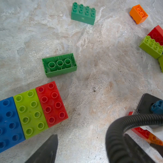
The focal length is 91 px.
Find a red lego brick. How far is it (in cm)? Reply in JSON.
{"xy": [52, 102], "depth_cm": 14.4}
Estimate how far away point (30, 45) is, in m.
0.201
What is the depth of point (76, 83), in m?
0.200
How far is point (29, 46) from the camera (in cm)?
19.9
